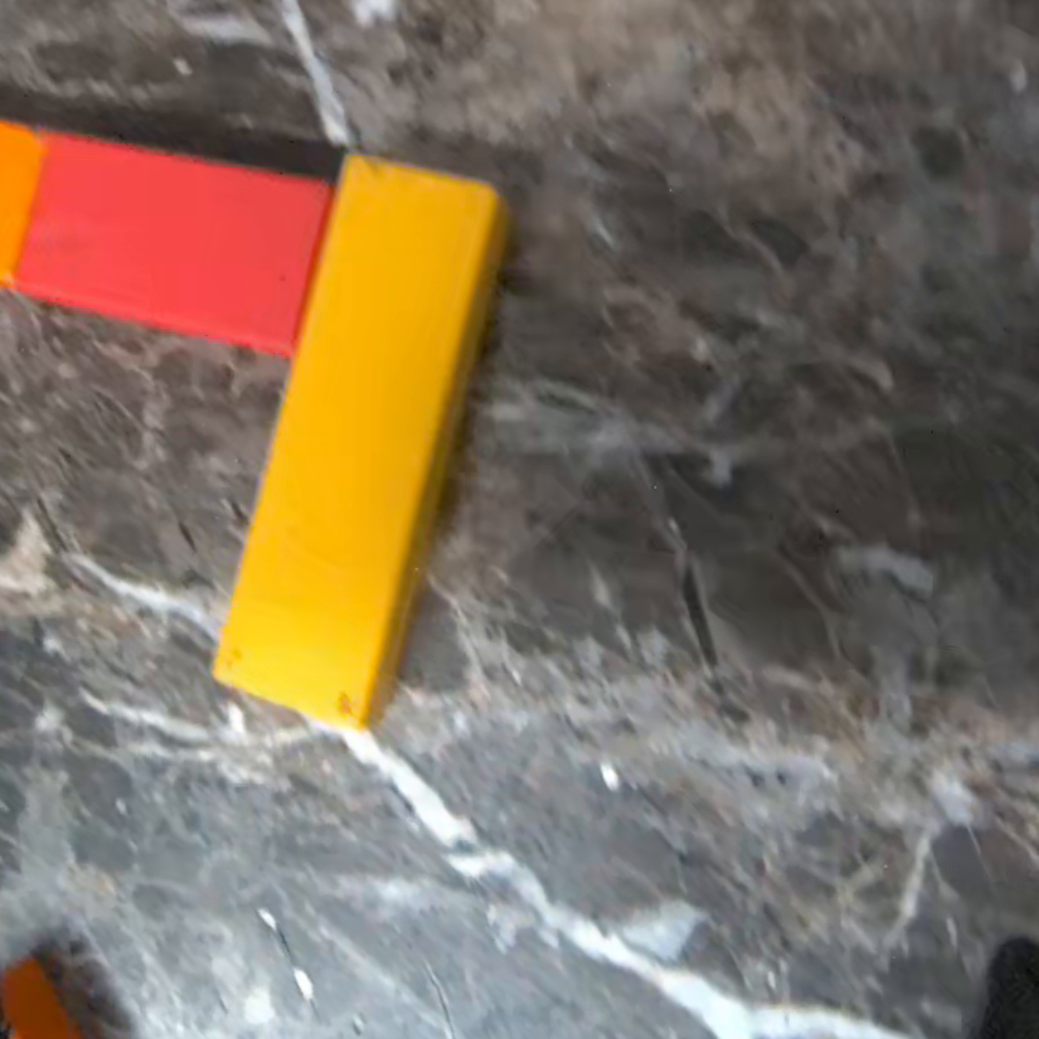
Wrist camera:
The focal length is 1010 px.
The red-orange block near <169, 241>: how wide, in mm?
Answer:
30 millimetres
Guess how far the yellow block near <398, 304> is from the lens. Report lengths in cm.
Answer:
17.7 centimetres
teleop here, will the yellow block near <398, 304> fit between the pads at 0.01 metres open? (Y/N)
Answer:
N
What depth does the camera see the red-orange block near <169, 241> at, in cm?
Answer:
18.8 centimetres
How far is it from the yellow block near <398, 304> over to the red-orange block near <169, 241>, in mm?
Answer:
46 millimetres
